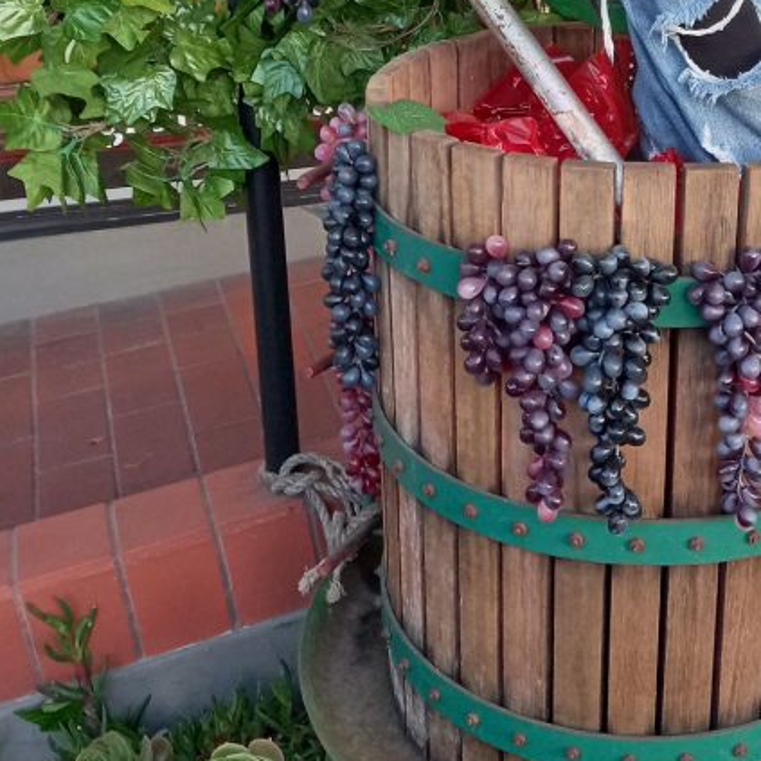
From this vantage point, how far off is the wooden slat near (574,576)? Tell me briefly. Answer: About 1.67m.
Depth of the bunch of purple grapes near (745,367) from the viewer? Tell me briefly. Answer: 1.56m from the camera.
